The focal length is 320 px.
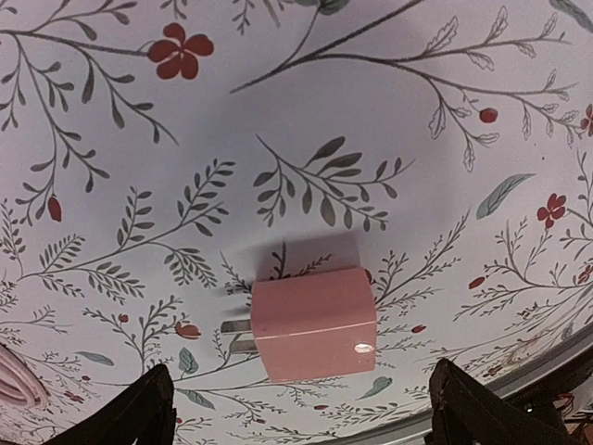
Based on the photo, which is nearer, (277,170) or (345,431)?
(277,170)

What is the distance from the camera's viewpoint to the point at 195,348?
0.464 feet

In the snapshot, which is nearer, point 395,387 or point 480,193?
point 480,193

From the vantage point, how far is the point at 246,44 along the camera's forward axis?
0.081 m

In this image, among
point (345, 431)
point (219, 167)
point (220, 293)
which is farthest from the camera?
point (345, 431)

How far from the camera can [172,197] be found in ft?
0.337

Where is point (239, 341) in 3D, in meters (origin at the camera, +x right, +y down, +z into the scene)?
(-0.027, 0.056, 0.139)

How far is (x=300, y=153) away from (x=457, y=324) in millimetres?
120

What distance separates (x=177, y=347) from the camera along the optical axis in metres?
0.141

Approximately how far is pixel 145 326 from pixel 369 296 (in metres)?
0.104

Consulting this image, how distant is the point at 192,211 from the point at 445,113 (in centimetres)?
9.2

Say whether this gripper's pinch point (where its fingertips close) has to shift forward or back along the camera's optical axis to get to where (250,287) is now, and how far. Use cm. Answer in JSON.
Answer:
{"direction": "forward", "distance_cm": 3.1}

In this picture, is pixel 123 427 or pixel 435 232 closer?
pixel 123 427

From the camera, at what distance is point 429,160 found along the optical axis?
10.1 centimetres

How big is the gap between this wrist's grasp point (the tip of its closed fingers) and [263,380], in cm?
7.6

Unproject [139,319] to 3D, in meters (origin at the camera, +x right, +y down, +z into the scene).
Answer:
(-0.074, 0.046, 0.131)

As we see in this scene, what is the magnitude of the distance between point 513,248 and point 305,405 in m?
0.148

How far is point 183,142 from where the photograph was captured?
0.308 feet

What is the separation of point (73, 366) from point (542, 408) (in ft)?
1.231

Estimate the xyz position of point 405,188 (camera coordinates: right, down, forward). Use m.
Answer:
(0.037, -0.011, 0.106)

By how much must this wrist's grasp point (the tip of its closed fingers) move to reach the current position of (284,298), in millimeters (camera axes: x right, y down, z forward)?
(-6, -26, 14)

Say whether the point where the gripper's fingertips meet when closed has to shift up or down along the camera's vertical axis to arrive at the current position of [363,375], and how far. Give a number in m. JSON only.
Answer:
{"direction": "down", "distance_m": 0.033}

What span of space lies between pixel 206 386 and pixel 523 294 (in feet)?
0.607

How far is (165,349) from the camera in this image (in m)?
0.142

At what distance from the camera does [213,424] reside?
0.609ft

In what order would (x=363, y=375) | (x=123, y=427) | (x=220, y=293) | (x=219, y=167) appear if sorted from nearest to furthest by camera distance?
(x=123, y=427)
(x=219, y=167)
(x=220, y=293)
(x=363, y=375)

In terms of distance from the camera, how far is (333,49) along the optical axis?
8.3 cm
